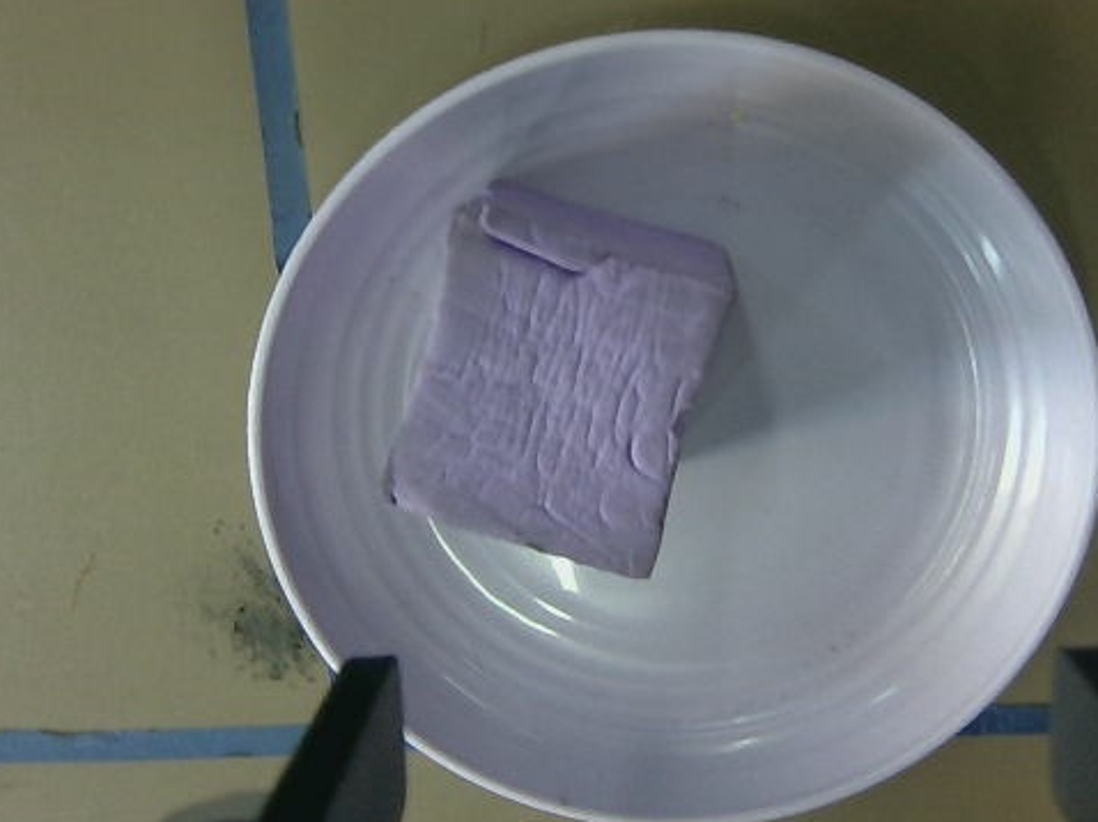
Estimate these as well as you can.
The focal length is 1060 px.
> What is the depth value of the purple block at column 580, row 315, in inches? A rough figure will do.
9 in.
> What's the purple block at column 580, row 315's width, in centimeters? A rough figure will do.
6 cm.
